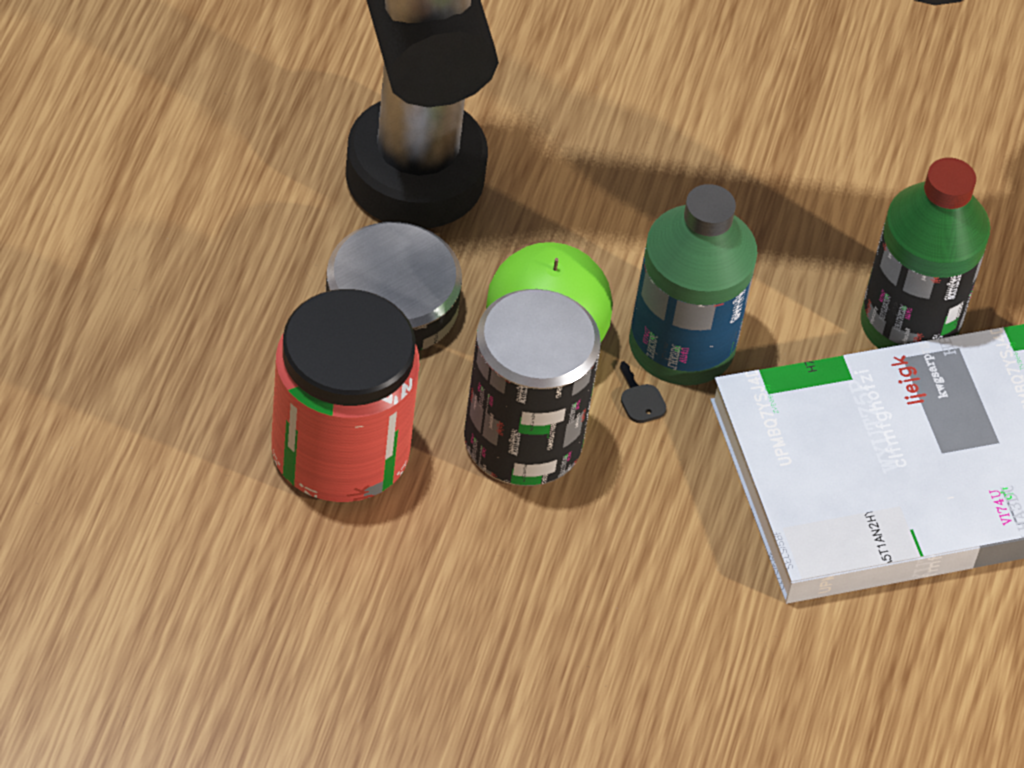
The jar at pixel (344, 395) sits 2.09 meters from the camera.
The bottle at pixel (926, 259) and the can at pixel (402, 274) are 0.33 meters apart.
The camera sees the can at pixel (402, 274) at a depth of 2.25 meters.
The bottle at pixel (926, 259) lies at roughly 2.21 meters from the camera.
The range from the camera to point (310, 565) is 2.16 meters.
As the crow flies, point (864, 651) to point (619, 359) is 0.25 meters.
